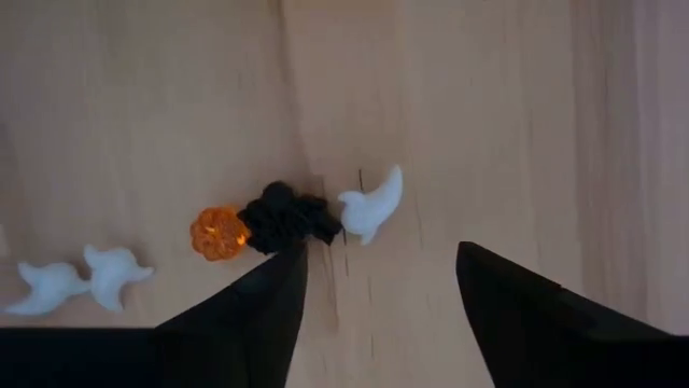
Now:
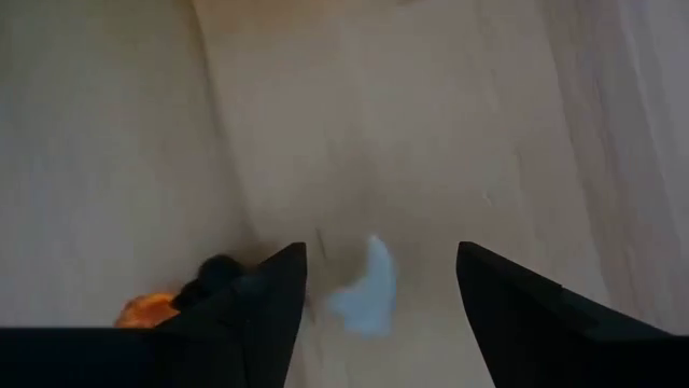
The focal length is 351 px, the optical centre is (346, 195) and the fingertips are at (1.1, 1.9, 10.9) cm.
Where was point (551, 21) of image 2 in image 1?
[577, 19]
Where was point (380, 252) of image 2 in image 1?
[397, 179]
